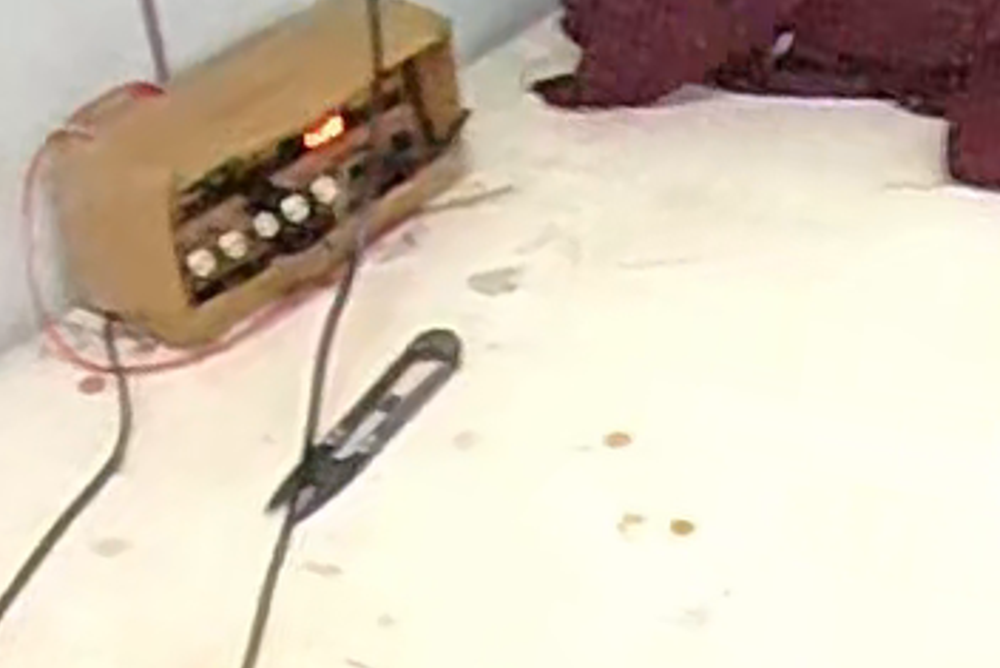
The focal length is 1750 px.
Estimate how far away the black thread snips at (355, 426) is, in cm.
66.7
